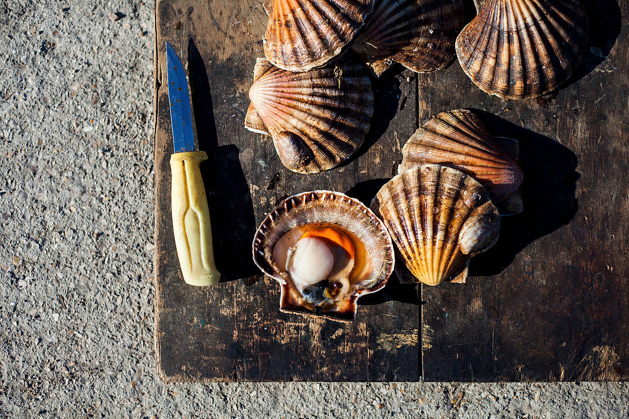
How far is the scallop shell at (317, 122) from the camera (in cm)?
69.6
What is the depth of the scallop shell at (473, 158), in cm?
68.8
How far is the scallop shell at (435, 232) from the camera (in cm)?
67.7
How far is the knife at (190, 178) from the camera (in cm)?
69.7
